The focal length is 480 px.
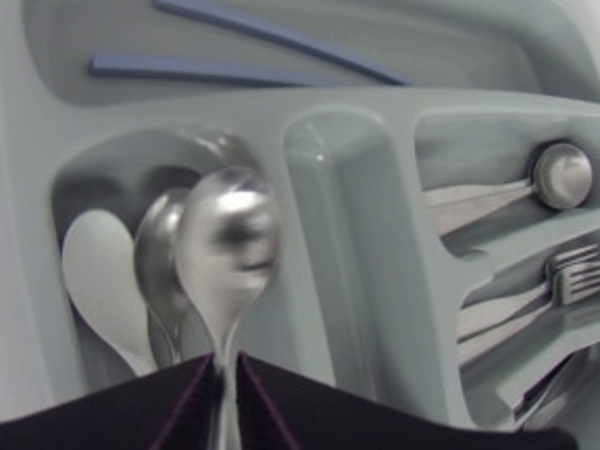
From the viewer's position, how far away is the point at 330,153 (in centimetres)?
16.7

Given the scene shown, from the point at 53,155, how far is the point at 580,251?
310mm

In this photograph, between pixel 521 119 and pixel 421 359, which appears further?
pixel 521 119

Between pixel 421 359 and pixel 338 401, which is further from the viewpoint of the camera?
pixel 421 359

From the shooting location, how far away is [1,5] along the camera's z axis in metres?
0.10

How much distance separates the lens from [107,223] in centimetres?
12.7

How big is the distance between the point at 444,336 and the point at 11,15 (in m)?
0.17

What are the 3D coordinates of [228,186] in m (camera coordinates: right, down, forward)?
(-0.016, -0.009, 0.105)

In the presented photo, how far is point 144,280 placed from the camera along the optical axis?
126 mm

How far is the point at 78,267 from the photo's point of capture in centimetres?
12.3

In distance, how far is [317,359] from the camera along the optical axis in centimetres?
12.8

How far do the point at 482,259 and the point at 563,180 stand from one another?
0.522 feet

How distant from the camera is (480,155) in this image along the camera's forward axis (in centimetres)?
25.2

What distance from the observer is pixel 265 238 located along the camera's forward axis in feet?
0.35

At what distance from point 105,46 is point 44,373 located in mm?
116

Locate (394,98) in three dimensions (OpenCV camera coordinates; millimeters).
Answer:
(34, -43, 158)

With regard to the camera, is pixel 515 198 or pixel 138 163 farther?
pixel 515 198

